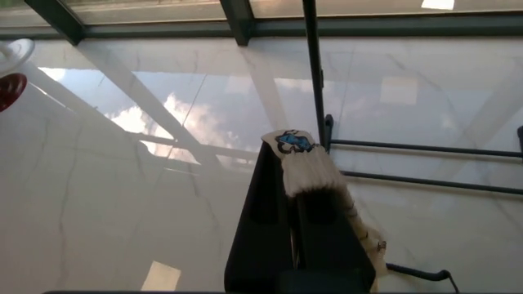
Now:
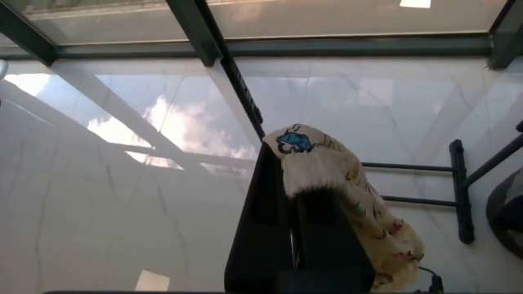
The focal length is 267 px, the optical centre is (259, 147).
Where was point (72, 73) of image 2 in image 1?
[98, 54]
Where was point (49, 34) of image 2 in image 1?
[77, 13]
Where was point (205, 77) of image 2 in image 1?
[238, 57]
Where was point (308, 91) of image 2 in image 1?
[351, 72]
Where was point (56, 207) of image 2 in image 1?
[77, 188]
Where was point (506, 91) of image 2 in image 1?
out of view
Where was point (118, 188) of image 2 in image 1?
[144, 169]
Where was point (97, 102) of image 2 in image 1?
[123, 82]
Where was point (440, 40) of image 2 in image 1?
[500, 18]
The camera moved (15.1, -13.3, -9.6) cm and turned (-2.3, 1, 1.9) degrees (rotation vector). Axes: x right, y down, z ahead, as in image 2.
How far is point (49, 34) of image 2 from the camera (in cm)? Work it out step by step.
Match in image 1: (77, 13)
Lens distortion: small
Corrected for the turn = (77, 13) rotated by (2.3, -1, -1.9) degrees = (61, 4)
Shift in y = 4 - 34 = -30 px
Pixels from centre = 4 - 147 = -143 px
Depth = (focal length * move down - pixels from centre * move ahead) / shift = (267 * (-13.3) - (-143) * (-9.6)) / (-30) = (-3551.1 - 1372.8) / (-30) = -4923.9 / (-30) = 164.1 cm
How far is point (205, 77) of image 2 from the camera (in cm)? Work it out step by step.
Match in image 1: (238, 57)
Lens distortion: small
Corrected for the turn = (238, 57) rotated by (2.3, -1, -1.9) degrees = (230, 46)
Shift in y = 46 - 77 = -31 px
Pixels from centre = 46 - 147 = -101 px
Depth = (focal length * move down - pixels from centre * move ahead) / shift = (267 * (-13.3) - (-101) * (-9.6)) / (-31) = (-3551.1 - 969.6) / (-31) = -4520.7 / (-31) = 145.8 cm
